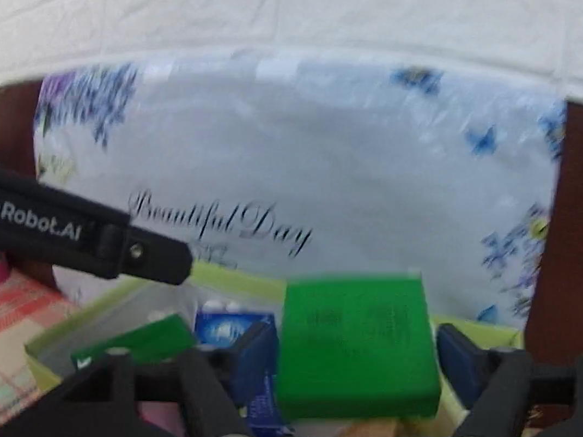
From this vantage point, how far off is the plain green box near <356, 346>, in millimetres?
Somewhere near 127 millimetres.
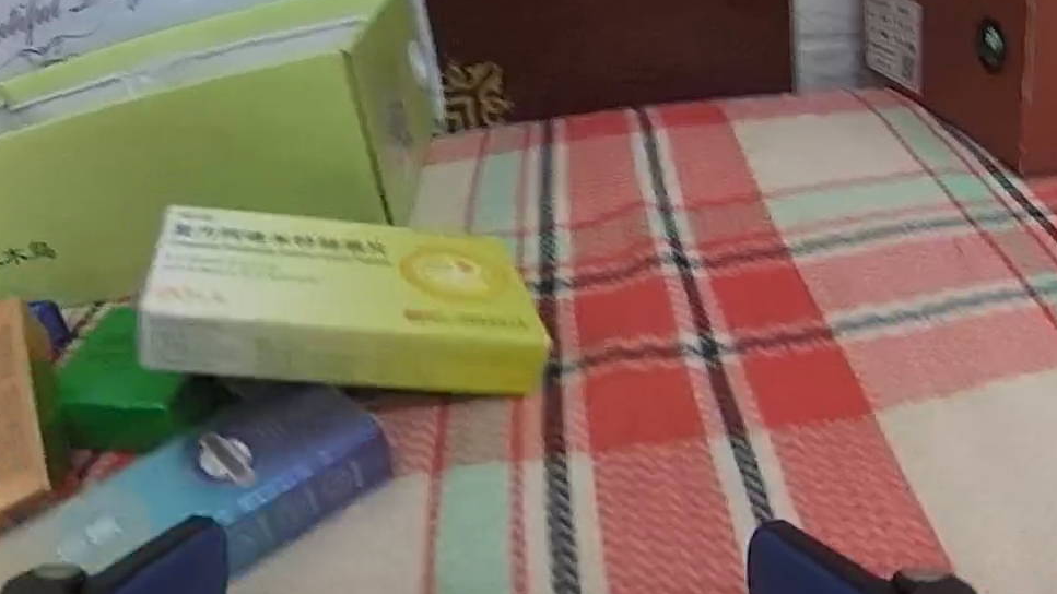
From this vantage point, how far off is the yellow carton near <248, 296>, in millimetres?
Somewhere near 224 millimetres.
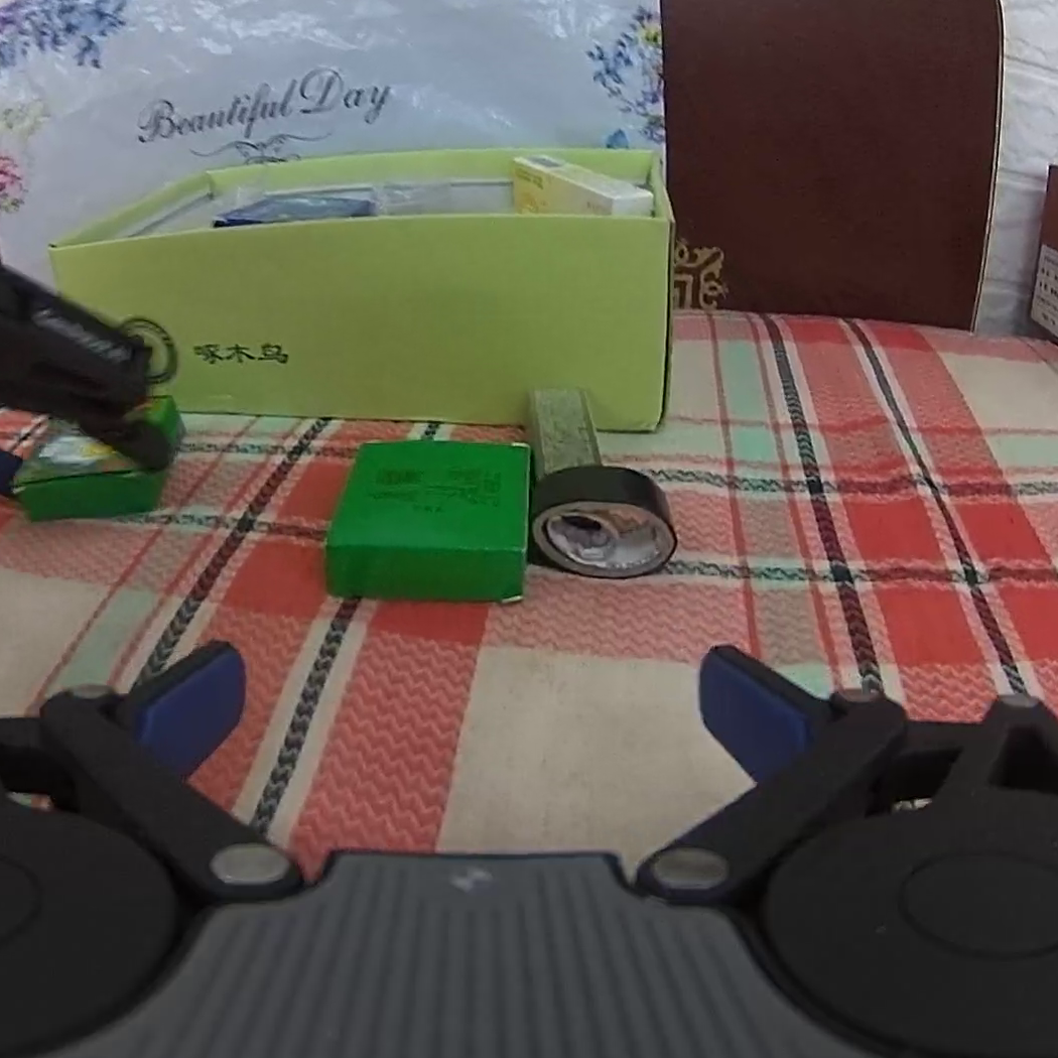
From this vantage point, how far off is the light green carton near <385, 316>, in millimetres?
Somewhere near 292 millimetres.
